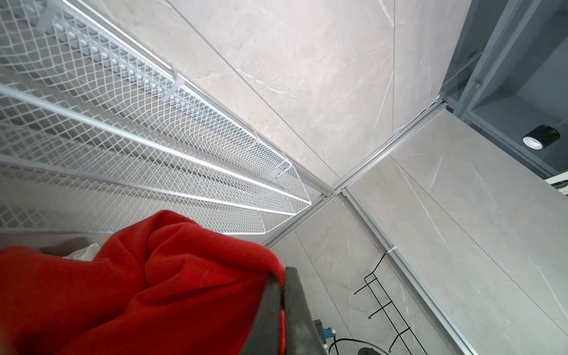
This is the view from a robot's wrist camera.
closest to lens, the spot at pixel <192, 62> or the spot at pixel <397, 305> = spot at pixel <192, 62>
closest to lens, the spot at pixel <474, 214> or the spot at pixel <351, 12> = spot at pixel <351, 12>
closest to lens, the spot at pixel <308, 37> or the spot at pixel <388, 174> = spot at pixel <308, 37>
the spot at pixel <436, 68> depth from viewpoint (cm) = 57
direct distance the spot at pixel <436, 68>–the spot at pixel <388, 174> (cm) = 36
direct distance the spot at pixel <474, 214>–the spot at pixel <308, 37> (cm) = 73
